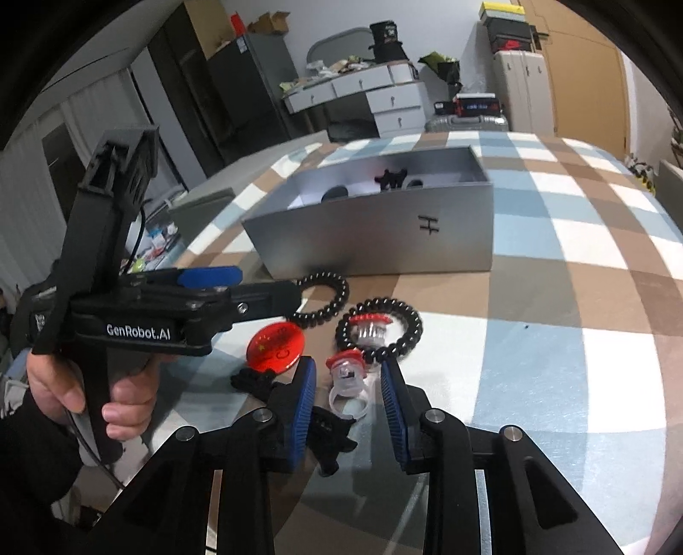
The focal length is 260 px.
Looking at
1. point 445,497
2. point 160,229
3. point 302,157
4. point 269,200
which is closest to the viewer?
point 445,497

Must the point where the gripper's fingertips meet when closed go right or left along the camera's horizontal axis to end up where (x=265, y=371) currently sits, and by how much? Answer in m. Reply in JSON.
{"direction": "left", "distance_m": 0.051}

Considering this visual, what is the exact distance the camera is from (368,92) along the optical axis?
4.288 ft

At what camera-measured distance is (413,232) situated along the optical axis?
6.29 inches

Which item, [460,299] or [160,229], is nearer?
[460,299]

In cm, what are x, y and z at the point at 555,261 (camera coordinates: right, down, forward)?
(15.2, -2.6, 14.8)

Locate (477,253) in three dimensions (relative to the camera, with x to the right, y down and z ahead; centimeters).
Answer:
(8.4, -2.8, 15.6)

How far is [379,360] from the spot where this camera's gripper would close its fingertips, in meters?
0.015

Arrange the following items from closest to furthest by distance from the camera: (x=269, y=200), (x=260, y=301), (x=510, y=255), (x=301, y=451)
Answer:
(x=301, y=451) → (x=260, y=301) → (x=510, y=255) → (x=269, y=200)

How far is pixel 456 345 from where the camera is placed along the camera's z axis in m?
0.134

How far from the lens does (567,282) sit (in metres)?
0.133

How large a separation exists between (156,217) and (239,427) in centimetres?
176.7

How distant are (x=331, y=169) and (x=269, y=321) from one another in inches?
6.17

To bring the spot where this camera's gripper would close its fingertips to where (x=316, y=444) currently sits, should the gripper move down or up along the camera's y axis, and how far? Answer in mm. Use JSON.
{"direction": "down", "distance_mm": 33}

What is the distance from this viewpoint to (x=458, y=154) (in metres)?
0.192

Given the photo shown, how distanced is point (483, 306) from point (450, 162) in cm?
13.6

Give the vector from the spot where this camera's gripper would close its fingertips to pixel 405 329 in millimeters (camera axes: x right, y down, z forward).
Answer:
(33, -17, 24)

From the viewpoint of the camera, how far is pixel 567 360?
101 millimetres

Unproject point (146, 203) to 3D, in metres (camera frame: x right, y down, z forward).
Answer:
(-1.722, -0.794, 1.648)

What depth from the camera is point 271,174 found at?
491mm

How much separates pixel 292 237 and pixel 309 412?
13.4 centimetres

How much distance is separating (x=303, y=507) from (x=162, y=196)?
2.066m

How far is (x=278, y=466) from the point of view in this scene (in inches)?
2.47

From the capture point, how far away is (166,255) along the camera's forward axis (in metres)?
0.742

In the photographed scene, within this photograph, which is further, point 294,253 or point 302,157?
point 302,157

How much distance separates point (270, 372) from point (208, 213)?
0.536 meters
